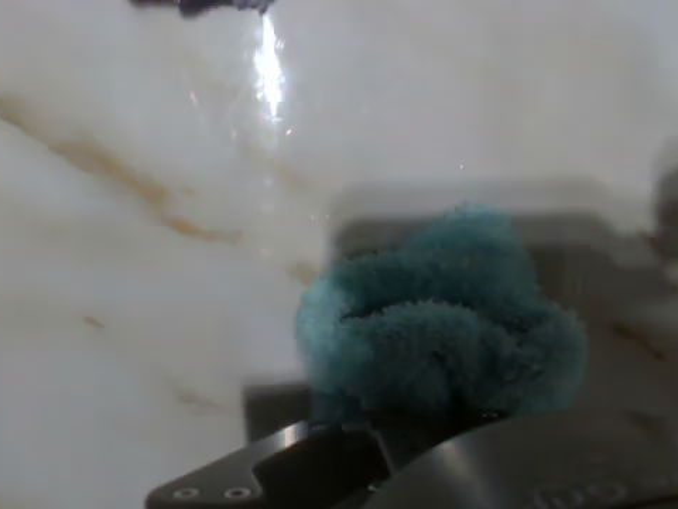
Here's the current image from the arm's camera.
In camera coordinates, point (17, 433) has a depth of 23.6 centimetres.
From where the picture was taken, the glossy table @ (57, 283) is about 22.6 centimetres away.
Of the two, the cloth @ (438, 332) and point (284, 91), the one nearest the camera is the cloth @ (438, 332).
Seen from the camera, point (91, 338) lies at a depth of 23.1 centimetres.
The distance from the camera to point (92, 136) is 21.8 centimetres.
